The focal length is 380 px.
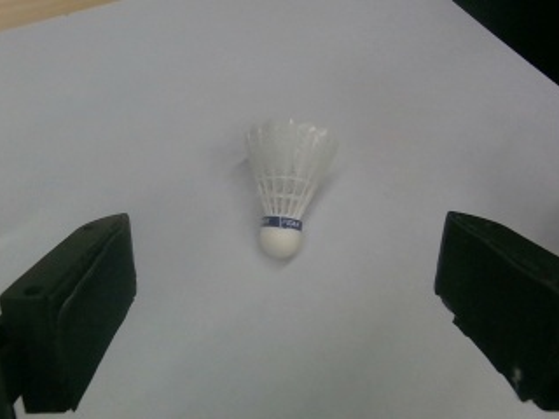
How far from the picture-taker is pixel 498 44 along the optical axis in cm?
44.7

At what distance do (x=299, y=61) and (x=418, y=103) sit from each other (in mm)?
116

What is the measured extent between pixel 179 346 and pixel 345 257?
0.123m

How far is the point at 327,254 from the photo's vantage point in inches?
10.18

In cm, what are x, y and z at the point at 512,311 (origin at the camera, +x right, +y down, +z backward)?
(4.5, 2.0, -7.6)

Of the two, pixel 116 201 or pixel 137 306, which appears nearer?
pixel 137 306

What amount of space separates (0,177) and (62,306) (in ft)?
0.678

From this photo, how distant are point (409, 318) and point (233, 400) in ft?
0.414

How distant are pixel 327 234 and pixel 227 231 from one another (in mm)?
70

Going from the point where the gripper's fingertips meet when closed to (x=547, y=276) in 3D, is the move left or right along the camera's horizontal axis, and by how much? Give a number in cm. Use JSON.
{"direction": "right", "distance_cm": 4.7}

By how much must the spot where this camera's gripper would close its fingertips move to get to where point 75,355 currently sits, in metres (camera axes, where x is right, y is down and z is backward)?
(-0.038, 0.020, 0.047)

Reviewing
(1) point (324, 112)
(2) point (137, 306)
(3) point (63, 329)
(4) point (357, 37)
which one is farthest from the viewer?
(4) point (357, 37)

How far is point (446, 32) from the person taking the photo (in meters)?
0.429

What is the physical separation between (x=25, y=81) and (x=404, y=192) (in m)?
0.292

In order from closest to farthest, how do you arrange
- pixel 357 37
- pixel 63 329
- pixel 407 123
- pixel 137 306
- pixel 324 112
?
pixel 63 329
pixel 137 306
pixel 324 112
pixel 407 123
pixel 357 37

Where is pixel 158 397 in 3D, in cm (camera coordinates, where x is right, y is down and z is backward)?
(-6.3, 9.7, -19.0)

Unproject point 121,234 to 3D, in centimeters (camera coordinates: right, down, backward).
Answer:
(-3.7, 0.6, -8.4)

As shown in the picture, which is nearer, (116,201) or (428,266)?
(116,201)

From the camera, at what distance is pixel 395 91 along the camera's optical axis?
358mm

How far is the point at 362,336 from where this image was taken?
24.0cm

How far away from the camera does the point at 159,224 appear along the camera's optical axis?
9.17 inches

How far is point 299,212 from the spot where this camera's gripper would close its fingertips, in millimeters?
124

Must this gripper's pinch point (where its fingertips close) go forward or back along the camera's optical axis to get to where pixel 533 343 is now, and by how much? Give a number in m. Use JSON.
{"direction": "back", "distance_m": 0.041}

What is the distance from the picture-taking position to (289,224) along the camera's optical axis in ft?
0.755

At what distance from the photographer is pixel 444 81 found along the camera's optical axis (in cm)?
38.7

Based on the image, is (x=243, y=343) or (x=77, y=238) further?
(x=243, y=343)

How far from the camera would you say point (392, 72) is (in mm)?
370
